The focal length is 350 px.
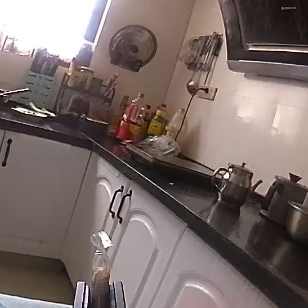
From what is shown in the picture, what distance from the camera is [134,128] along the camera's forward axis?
1.85 meters

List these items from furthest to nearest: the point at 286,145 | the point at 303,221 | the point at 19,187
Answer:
the point at 19,187 > the point at 286,145 > the point at 303,221

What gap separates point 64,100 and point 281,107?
118.0 centimetres

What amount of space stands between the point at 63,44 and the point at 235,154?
3.986 feet

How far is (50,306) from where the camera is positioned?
529 millimetres

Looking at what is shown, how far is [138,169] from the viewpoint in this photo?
1.16 m

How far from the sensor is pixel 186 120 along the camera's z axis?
1.92 meters

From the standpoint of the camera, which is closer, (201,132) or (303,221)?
(303,221)

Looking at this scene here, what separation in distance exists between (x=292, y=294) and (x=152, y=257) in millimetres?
511

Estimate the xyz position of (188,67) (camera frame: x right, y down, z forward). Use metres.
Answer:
(0.221, -0.530, 2.077)

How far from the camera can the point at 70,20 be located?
2.03m

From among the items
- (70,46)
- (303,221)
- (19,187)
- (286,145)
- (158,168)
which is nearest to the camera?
(303,221)

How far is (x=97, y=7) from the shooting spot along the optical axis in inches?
82.18

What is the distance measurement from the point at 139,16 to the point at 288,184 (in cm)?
148.5

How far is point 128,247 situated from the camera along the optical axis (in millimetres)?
1109

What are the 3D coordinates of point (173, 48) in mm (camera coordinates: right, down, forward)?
(145, -697, 2231)

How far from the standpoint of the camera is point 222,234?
2.406ft

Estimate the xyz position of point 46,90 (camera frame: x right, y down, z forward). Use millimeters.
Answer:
(-613, -382, 1948)

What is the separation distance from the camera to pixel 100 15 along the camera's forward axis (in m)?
2.08

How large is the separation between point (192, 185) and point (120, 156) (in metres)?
0.31

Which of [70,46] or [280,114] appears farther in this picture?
[70,46]

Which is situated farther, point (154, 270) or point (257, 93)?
point (257, 93)

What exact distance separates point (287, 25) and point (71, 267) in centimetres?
141.7
